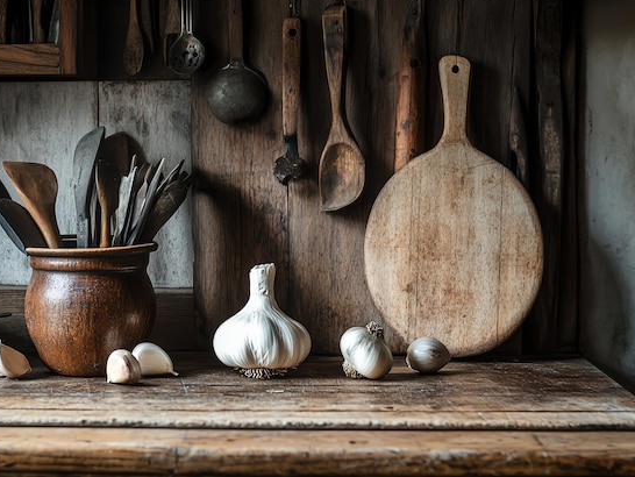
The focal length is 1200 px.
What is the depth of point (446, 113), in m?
1.576
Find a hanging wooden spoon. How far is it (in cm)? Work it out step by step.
Location: (340, 136)
Opposite edges: (333, 4), (340, 208)
Apparent size = √((340 - 333)² + (208 - 4)²) = 204 px
Actual size ≈ 27.2 cm
Distance = focal length × actual size / apparent size = 1200 × 27.2 / 204 = 160.0 cm
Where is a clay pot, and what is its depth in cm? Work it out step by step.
Location: (87, 305)
Opposite edges: (37, 350), (155, 243)
Apparent size = √((155 - 37)² + (350 - 243)²) = 159 px
Actual size ≈ 19.3 cm
Distance = focal length × actual size / apparent size = 1200 × 19.3 / 159 = 145.7 cm
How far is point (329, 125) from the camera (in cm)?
161.3
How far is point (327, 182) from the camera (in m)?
1.605
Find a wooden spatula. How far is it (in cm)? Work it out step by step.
Location: (37, 196)
Opposite edges: (22, 162), (59, 246)
Apparent size = √((59 - 22)² + (246 - 162)²) = 92 px
Actual size ≈ 11.3 cm
Distance = focal length × actual size / apparent size = 1200 × 11.3 / 92 = 147.4 cm
